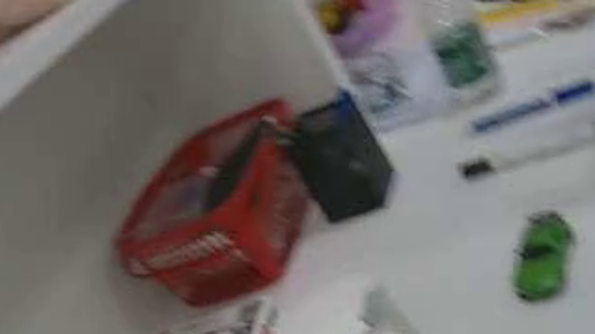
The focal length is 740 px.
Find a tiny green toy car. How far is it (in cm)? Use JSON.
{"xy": [541, 252], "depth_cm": 57.0}
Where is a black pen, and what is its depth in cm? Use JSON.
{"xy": [534, 152], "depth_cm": 71.2}
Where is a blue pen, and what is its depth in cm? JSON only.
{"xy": [538, 105], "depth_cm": 77.6}
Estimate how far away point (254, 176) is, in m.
0.75
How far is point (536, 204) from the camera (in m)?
0.66
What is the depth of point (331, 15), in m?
1.25
